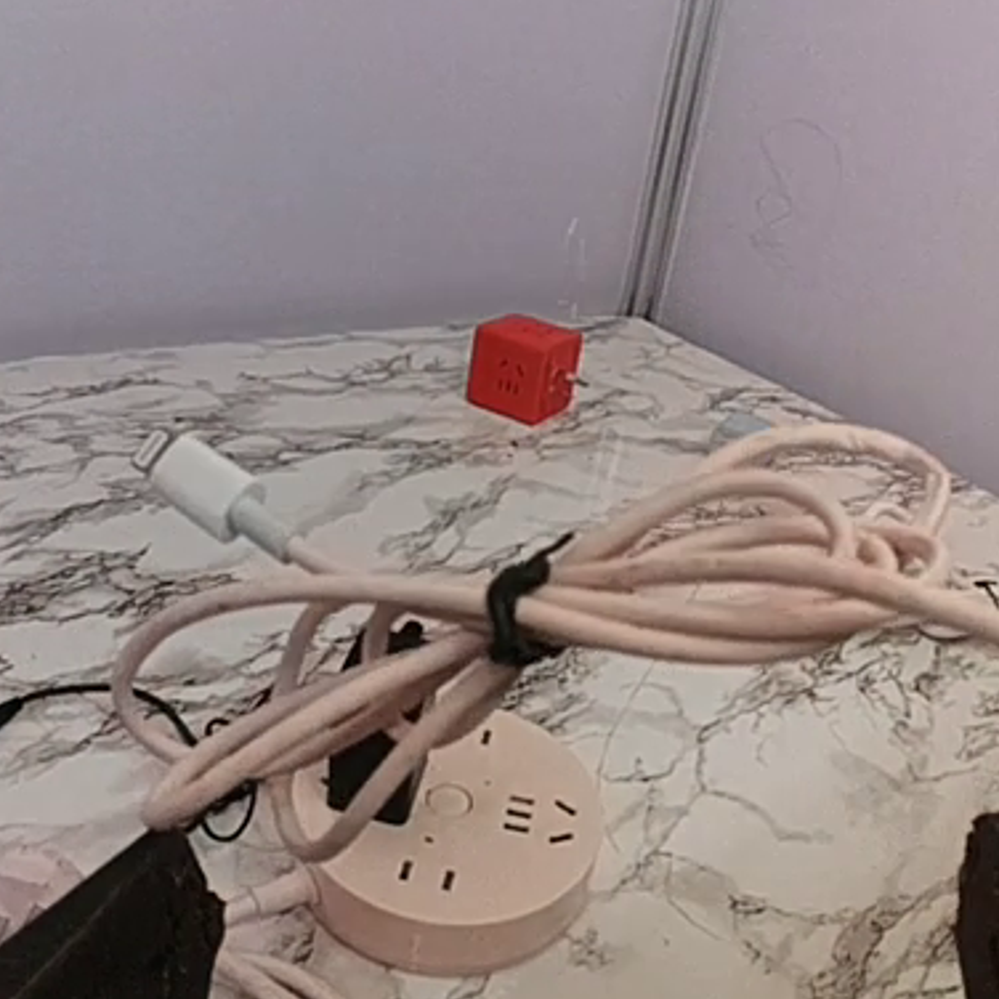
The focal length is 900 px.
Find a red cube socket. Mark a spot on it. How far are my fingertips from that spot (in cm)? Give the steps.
Where the fingertips would meet: at (582, 883), depth ≈ 9.3 cm
Red cube socket: at (524, 360), depth ≈ 62.4 cm
Ahead = object depth - fingertip depth = 62.4 - 9.3 = 53.1 cm
Right of the fingertips ≈ -3.5 cm
Down from the fingertips ≈ -9.2 cm
Total distance = sqrt(ahead^2 + right^2 + down^2) = sqrt(53.1^2 + (-3.5)^2 + (-9.2)^2) = 54.0 cm
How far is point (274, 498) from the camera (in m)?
0.474
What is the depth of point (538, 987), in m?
0.234
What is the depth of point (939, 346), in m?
0.749
